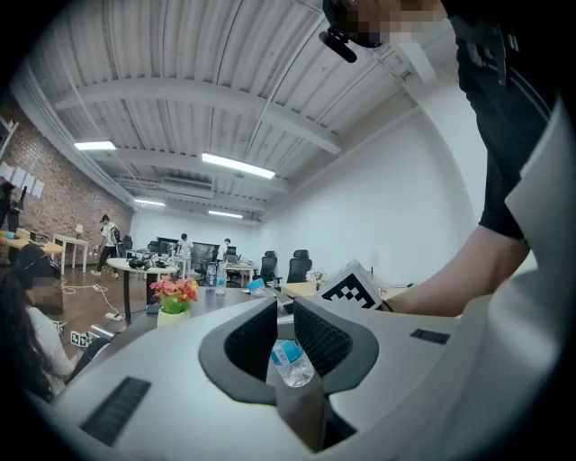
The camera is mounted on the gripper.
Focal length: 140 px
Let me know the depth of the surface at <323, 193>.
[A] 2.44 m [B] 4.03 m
A
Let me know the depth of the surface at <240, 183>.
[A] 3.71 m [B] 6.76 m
A
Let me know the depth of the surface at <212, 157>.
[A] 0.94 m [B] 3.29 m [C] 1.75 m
C
